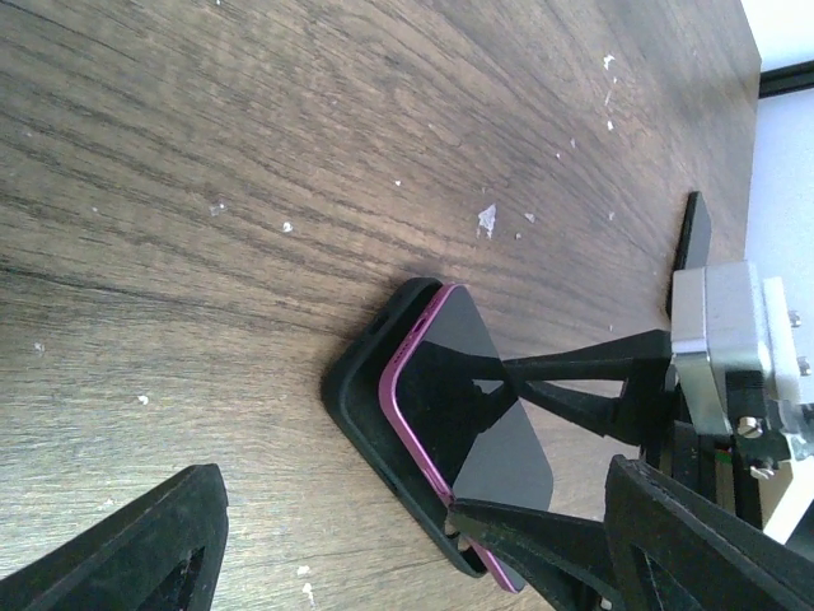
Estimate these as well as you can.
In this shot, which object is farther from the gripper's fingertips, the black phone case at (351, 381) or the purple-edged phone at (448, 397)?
the purple-edged phone
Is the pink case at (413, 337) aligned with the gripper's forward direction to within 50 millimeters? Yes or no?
yes
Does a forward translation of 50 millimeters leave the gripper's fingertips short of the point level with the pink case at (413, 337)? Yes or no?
yes
